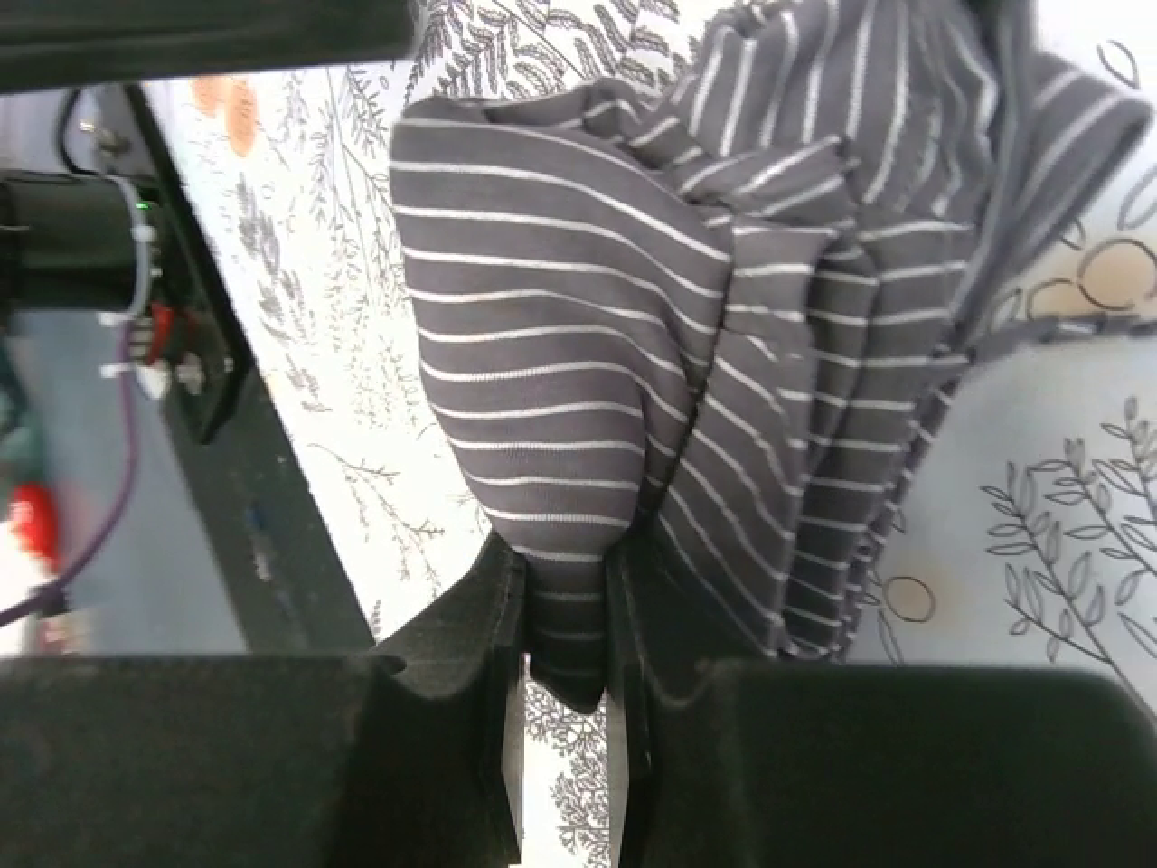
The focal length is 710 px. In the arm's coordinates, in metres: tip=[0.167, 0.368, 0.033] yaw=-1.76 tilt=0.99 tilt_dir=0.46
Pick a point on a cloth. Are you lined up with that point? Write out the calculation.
Cloth: at (700, 306)
Going straight down, the gripper lands at: (630, 517)
Offset right in the image: about 0.039 m
Offset up in the image: about 0.045 m
Image right, in the arm's axes = (cos(yaw), sin(yaw)) = (cos(-1.76), sin(-1.76)) = (-0.188, -0.982)
Image up, in the arm's axes = (-sin(yaw), cos(yaw)) = (0.982, -0.188)
Move = offset right * image right + offset up * image up = 0.039 * (-0.188, -0.982) + 0.045 * (0.982, -0.188) = (0.037, -0.047) m
Target = tip + move = (0.167, 0.368) + (0.037, -0.047) = (0.204, 0.321) m
Distance to move = sqrt(0.037^2 + (-0.047)^2) = 0.060 m
Lined up (within 0.02 m)? 0.060 >= 0.02, so no
